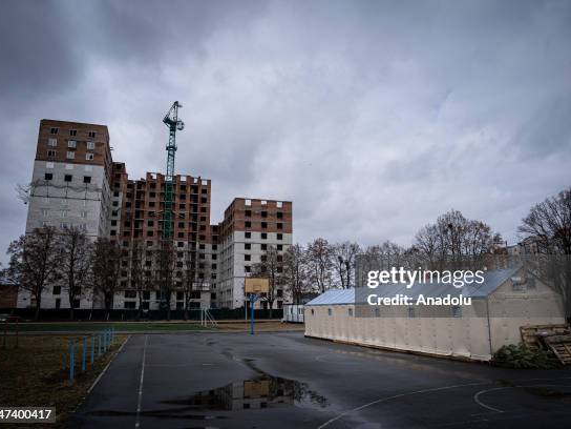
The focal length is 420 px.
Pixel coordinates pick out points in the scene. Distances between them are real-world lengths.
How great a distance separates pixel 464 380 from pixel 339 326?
18985 millimetres

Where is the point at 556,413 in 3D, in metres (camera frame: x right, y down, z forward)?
(7.08, 5.19, 10.89)

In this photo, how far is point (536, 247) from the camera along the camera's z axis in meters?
46.2

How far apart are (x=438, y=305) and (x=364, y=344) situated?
855 cm

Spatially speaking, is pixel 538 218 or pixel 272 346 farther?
pixel 538 218

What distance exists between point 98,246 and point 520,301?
2771 inches

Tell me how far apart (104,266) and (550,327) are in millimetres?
70098

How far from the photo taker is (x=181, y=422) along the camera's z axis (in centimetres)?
1048

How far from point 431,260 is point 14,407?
51.1m

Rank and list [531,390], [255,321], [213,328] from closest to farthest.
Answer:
[531,390], [213,328], [255,321]

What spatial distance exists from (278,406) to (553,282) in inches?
1496

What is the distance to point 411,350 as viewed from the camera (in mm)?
25034

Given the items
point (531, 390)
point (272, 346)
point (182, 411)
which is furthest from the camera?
point (272, 346)

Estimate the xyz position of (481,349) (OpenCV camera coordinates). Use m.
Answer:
(9.56, 6.59, 20.48)

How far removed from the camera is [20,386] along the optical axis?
47.9 feet

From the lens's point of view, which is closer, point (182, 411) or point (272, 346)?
point (182, 411)

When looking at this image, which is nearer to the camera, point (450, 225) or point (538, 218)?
point (538, 218)

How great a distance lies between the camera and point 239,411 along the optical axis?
38.0 ft

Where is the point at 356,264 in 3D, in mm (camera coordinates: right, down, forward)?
(13148, 9255, 78352)

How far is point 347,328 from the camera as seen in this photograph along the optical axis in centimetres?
3309

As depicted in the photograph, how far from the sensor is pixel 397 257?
67.2 metres

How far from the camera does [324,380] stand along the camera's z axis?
1646 cm

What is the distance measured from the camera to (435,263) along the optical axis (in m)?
54.7
